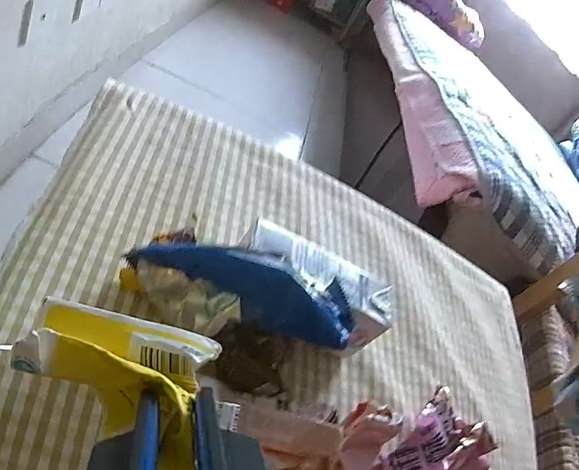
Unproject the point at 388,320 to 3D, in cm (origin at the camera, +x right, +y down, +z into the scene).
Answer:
(6.8, 5.5, 28.3)

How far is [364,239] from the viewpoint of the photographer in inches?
16.42

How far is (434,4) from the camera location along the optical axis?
1996 millimetres

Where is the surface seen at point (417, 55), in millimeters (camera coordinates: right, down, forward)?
(415, -547, 1215)

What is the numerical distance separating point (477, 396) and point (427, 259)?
15.5cm

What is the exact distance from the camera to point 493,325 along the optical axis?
1.564ft

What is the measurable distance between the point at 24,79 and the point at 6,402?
68.6 cm

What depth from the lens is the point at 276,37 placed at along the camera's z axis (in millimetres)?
1941

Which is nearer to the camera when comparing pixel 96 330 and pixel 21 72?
pixel 96 330

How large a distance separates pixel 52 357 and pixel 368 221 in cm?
36.1

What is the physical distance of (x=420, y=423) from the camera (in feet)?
0.798

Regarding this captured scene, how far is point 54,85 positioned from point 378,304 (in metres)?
0.822

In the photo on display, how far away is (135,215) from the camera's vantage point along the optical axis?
0.943 feet

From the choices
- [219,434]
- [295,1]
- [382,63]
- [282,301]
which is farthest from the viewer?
[295,1]

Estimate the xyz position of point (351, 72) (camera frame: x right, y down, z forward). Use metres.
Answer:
(0.318, -0.760, 1.931)

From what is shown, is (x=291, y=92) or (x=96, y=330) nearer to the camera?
(x=96, y=330)

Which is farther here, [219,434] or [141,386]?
[141,386]

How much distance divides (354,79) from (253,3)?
0.867 m

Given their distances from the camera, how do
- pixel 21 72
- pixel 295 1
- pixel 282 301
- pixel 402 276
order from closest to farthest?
pixel 282 301
pixel 402 276
pixel 21 72
pixel 295 1

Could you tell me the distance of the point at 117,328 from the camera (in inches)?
5.10

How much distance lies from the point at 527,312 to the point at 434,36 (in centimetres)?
122.6

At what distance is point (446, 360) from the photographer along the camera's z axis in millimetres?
381

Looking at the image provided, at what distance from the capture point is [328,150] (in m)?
1.447
